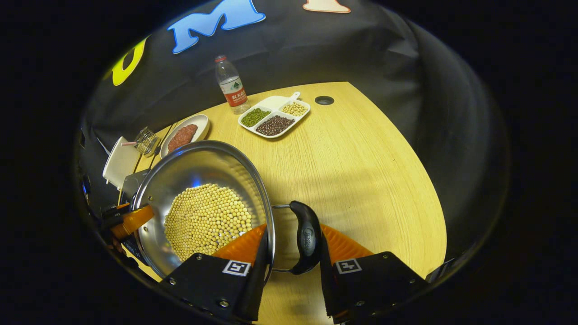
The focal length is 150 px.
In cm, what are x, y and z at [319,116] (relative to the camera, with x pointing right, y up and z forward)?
(7.0, 13.5, 32.3)

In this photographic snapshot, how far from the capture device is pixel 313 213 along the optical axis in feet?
0.412

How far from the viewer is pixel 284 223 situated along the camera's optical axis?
7.70 inches

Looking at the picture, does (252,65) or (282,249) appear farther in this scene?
(252,65)

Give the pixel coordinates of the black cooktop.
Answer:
(128, 185)

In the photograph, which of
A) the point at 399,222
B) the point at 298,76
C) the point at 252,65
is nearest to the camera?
the point at 399,222

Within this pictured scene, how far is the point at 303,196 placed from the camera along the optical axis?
216 millimetres

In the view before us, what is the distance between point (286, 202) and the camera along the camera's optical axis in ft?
0.706

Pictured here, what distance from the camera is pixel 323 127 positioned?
0.296 m

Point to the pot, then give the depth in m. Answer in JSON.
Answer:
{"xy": [203, 212], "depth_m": 0.197}

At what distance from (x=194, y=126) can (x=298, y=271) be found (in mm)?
512

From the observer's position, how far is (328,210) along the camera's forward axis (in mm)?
196

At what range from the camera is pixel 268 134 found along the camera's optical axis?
0.294 m

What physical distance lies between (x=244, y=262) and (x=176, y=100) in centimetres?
67.5

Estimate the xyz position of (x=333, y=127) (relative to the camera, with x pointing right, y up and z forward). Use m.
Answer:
(0.093, 0.095, 0.293)

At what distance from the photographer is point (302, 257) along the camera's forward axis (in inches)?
3.89

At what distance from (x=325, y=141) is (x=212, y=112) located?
1.454ft

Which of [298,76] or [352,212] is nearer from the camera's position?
[352,212]

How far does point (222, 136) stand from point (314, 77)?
1.259ft
